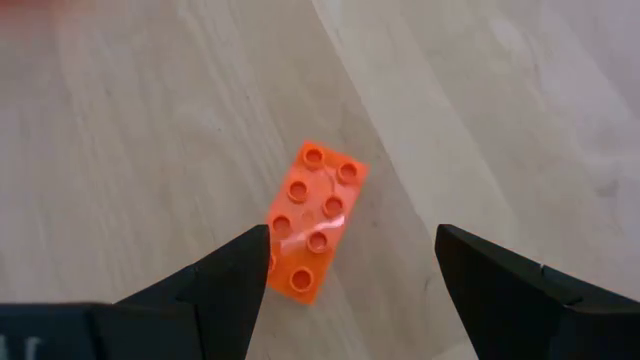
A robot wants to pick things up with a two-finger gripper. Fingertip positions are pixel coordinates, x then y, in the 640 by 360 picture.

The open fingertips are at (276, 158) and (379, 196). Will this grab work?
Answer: Yes

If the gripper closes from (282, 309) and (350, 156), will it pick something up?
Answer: Yes

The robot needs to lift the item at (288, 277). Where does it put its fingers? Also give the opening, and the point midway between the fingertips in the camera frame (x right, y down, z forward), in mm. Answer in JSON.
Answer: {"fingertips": [[254, 198], [361, 246]], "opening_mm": 54, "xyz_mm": [-6, 19, 147]}

